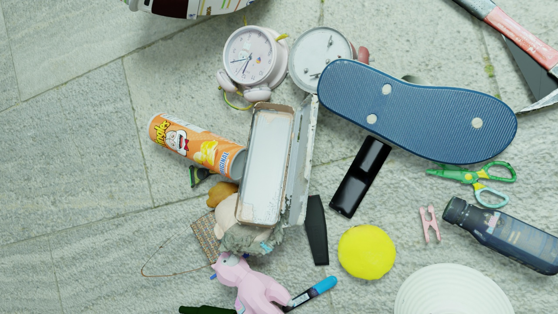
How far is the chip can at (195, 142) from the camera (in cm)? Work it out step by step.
Edge pixels: (147, 125), (243, 167)
Real size parallel to the image plane ≈ 19.7 cm
Size in pixels = sqrt((243 - 147)^2 + (167 - 125)^2) = 105 px
Focal length ≈ 400 px
Depth = focal length * real size / size in pixels = 400 * 19.7 / 105 = 75.0 cm
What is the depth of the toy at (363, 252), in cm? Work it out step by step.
Edge pixels: (337, 252), (396, 252)
Real size parallel to the image plane ≈ 9.6 cm
Size in pixels = 396 - 337 = 59 px
Depth = focal length * real size / size in pixels = 400 * 9.6 / 59 = 65.1 cm
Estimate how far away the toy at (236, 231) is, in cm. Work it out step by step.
Edge pixels: (215, 219), (283, 220)
Real size parallel to the image plane ≈ 12.2 cm
Size in pixels = sqrt((283 - 215)^2 + (220 - 219)^2) = 68 px
Depth = focal length * real size / size in pixels = 400 * 12.2 / 68 = 71.8 cm
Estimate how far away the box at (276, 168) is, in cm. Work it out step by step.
Edge pixels: (284, 105), (269, 227)
Real size parallel to the image plane ≈ 20.0 cm
Size in pixels = sqrt((284 - 269)^2 + (227 - 105)^2) = 123 px
Depth = focal length * real size / size in pixels = 400 * 20.0 / 123 = 65.0 cm
